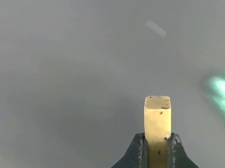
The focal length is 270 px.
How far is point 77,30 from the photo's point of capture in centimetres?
20.4

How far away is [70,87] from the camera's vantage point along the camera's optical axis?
214 mm

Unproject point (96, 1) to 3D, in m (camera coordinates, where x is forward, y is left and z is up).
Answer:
(0.195, 0.010, 0.056)

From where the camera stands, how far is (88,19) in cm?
20.0

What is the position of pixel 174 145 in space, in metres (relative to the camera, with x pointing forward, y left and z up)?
(0.120, -0.028, -0.028)

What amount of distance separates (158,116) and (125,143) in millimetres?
93

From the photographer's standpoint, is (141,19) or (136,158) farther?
(141,19)

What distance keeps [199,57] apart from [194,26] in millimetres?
21

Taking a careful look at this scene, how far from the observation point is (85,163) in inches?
8.87

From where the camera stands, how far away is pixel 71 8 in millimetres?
202

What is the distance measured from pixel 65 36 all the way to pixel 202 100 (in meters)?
0.108

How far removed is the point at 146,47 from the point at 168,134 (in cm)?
8.3

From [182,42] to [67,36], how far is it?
0.083 metres

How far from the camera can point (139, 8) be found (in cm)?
18.7

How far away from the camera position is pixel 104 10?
195 mm

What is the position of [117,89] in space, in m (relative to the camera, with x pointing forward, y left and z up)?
(0.203, -0.004, -0.004)

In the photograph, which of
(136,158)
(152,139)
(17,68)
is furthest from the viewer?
(17,68)

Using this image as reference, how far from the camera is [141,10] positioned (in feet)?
0.613

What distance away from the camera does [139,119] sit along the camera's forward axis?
203mm

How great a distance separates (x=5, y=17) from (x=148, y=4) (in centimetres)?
10.7

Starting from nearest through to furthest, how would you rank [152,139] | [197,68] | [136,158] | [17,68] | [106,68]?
1. [136,158]
2. [152,139]
3. [197,68]
4. [106,68]
5. [17,68]

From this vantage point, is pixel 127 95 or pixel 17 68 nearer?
pixel 127 95

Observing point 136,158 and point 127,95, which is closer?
point 136,158
